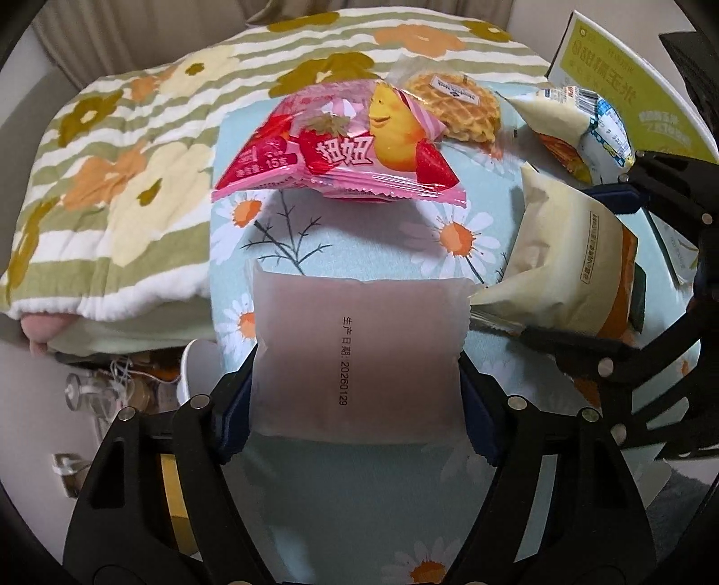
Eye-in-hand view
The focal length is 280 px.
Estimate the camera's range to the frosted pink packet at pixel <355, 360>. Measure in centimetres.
8.5
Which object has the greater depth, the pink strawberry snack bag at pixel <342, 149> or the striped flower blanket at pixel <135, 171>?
striped flower blanket
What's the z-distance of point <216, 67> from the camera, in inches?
22.4
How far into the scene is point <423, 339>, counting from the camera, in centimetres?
9.1
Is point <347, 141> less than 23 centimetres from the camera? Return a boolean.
True
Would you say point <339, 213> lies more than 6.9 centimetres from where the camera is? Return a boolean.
True
